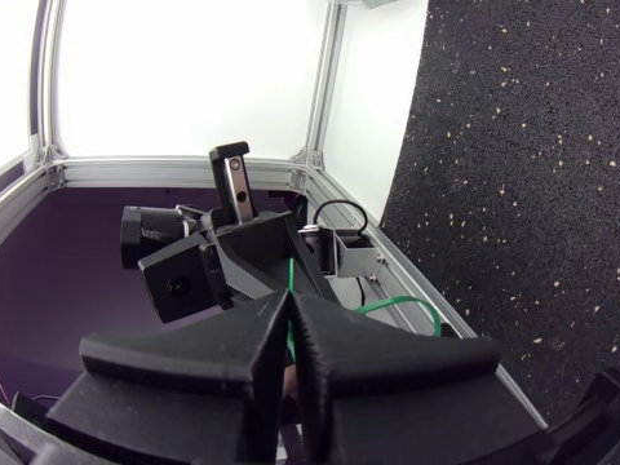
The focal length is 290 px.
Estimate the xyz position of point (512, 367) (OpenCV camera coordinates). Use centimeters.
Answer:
(22.1, 14.9, 23.9)

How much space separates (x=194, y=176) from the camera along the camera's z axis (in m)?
0.697

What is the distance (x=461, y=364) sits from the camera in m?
0.039

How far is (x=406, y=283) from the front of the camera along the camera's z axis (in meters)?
0.398

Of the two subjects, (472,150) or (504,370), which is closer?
(504,370)

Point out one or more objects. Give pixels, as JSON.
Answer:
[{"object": "thin green strand", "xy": [402, 299]}]

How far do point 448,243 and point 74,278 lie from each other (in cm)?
187.4

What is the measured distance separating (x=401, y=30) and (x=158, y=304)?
1.765 ft

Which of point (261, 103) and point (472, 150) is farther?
point (261, 103)

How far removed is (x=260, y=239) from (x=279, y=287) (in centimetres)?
4.2

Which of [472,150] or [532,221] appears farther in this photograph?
[472,150]

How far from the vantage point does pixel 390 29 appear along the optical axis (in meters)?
0.437

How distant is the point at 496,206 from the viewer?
0.905 feet

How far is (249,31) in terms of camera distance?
0.595 meters

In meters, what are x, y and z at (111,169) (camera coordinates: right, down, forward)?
(-0.509, -0.157, 0.619)

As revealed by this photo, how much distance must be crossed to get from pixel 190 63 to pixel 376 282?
0.648m

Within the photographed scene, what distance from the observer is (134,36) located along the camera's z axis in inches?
19.88

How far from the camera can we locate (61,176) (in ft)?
1.824
